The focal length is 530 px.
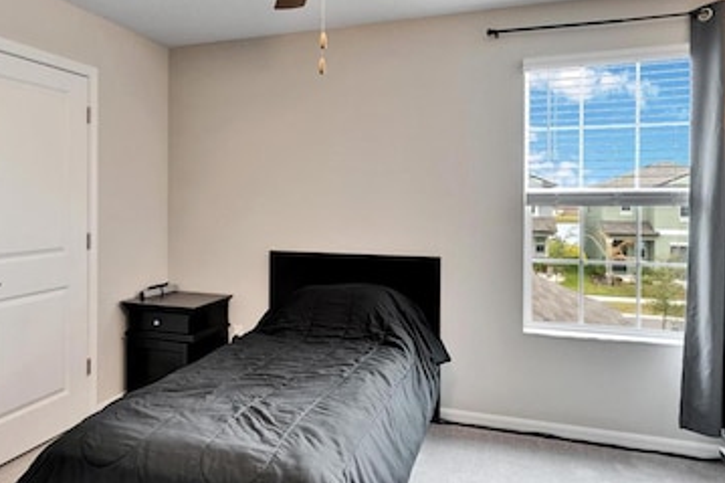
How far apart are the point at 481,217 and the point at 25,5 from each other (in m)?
2.76

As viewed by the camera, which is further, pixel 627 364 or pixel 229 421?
pixel 627 364

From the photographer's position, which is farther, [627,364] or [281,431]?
[627,364]

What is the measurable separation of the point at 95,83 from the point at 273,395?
225 centimetres

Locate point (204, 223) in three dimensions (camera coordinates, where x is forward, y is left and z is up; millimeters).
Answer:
(3775, 1143, 142)

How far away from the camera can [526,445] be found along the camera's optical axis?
306cm

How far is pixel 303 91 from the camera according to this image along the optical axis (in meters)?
3.49

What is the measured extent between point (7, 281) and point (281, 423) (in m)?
1.76

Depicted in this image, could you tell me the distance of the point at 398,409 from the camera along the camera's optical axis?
7.39 feet

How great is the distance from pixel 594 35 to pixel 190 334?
296 centimetres

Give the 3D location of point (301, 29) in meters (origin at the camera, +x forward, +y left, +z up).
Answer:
(3.44, 0.41, 1.42)

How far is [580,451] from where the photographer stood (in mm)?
3010

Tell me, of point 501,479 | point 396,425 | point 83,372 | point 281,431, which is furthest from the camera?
point 83,372

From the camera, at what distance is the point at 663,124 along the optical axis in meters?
2.96

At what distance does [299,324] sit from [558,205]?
5.28 ft

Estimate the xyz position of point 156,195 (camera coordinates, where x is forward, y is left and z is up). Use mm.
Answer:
(3720, 1483, 342)

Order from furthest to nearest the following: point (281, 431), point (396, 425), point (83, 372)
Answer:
point (83, 372) > point (396, 425) > point (281, 431)

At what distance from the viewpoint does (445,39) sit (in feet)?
10.5

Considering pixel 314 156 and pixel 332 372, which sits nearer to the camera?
pixel 332 372

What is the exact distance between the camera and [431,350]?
3087mm

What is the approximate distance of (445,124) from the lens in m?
3.25

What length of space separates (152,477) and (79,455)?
268 mm

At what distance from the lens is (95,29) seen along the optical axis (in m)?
3.08
